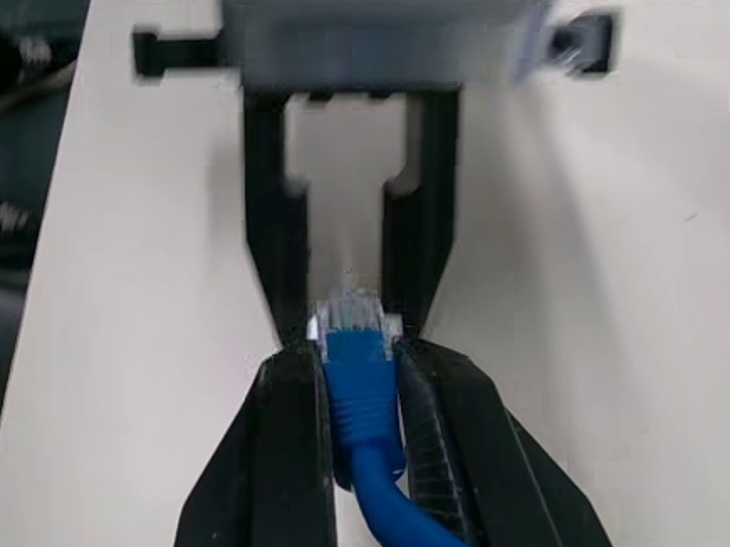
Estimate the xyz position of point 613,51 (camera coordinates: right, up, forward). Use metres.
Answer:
(0.051, 0.045, 0.144)

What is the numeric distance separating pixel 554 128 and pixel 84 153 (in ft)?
0.513

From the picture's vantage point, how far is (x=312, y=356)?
0.086 metres

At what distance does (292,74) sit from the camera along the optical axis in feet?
0.324

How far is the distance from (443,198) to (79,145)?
0.454 ft

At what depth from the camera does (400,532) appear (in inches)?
2.59

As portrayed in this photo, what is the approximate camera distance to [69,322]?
19.2 centimetres

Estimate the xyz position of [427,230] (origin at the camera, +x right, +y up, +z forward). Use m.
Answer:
(0.014, 0.009, 0.157)

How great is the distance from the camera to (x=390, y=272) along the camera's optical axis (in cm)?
16.6

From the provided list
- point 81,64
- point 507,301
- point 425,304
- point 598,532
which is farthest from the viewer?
point 81,64

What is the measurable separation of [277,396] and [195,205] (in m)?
0.144

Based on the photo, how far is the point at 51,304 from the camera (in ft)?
0.640

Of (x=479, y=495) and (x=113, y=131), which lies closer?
(x=479, y=495)

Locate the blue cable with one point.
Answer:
[373,452]

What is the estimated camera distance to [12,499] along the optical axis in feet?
0.547

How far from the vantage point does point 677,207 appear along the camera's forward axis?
8.12 inches

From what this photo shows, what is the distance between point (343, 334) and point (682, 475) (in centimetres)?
11.9

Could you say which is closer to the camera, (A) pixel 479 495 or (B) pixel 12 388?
(A) pixel 479 495

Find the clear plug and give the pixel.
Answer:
[349,309]
